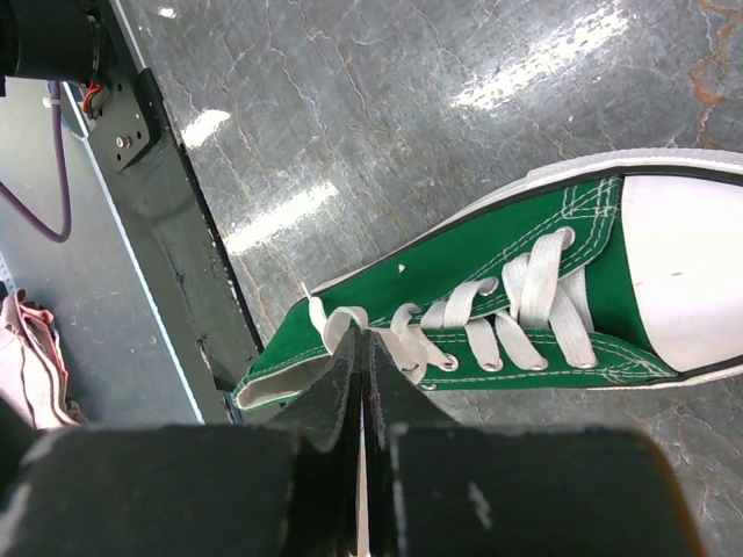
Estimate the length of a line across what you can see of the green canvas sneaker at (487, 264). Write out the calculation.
Physical span ≈ 8.2 cm
Opposite edges: (484, 197), (494, 388)
Span in pixels = √((494 − 484)² + (388 − 197)²) = 191 px
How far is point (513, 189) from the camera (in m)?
0.187
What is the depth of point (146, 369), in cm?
46.3
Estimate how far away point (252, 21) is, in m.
0.272
